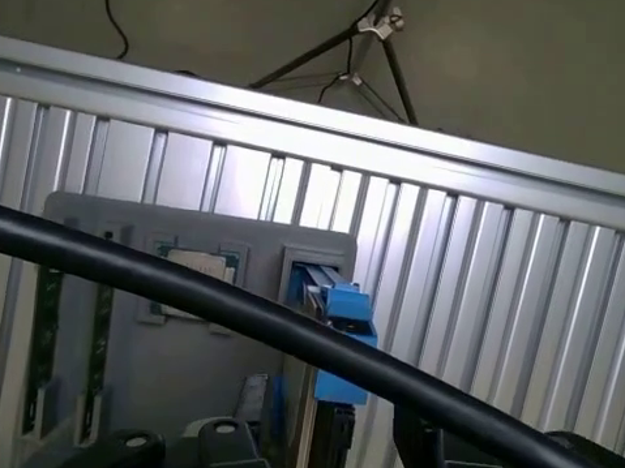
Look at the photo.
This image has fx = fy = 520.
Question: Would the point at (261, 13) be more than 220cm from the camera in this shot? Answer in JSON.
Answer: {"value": false}

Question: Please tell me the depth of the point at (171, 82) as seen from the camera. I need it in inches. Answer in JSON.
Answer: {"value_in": 13.3}

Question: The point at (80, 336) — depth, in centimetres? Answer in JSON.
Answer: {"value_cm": 33.2}

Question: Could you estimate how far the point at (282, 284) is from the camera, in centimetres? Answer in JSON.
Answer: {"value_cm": 32.3}

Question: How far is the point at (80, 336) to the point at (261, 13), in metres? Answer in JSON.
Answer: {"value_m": 1.052}

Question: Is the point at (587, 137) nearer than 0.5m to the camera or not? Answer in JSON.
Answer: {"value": false}

